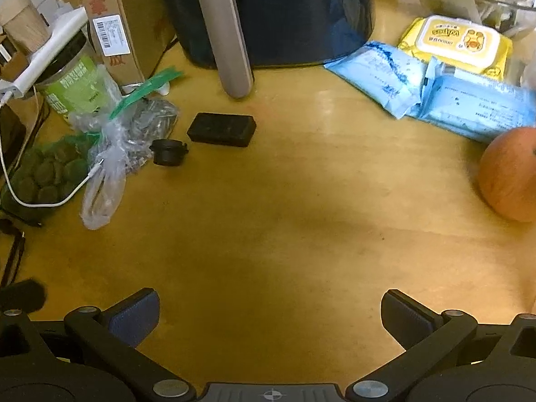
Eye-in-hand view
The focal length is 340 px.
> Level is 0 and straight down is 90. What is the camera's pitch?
57 degrees
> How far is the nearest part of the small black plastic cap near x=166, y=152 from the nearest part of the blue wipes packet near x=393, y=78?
182 mm
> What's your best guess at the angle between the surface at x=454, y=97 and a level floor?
19 degrees
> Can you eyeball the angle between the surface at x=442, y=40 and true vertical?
68 degrees
